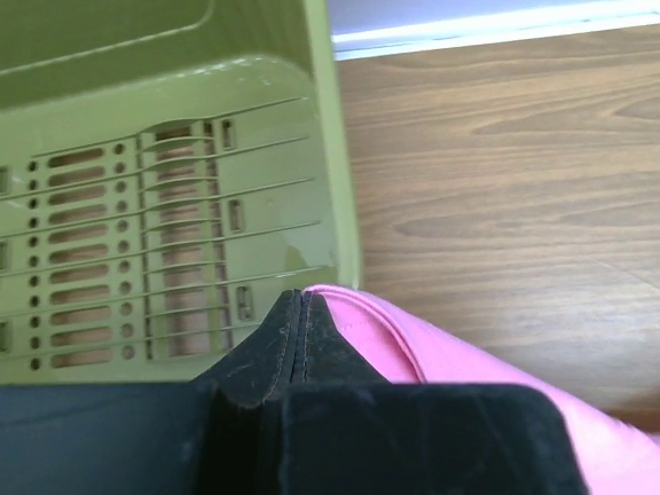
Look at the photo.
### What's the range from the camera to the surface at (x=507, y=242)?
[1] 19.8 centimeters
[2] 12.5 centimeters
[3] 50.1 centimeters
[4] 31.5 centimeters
4

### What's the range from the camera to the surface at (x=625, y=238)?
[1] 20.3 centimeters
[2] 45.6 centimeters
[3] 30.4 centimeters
3

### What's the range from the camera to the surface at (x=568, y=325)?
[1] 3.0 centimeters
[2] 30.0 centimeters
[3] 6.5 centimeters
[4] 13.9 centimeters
2

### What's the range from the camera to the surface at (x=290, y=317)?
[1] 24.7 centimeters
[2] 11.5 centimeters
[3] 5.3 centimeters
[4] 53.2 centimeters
2

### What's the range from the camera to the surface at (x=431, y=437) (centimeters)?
3.1 centimeters

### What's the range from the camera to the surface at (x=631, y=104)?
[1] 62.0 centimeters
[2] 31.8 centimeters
2

